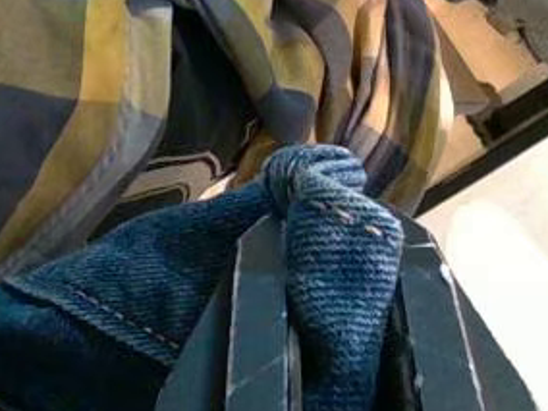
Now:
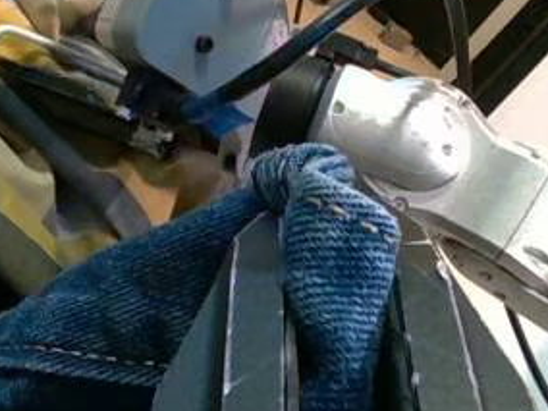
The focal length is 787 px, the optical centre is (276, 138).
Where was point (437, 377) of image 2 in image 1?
on the gripper
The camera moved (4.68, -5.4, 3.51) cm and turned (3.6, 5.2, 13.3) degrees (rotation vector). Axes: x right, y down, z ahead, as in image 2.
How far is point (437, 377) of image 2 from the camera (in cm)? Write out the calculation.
Same point in image 1: it moves with the camera, so can't triangulate
Depth ~ 7.2 cm
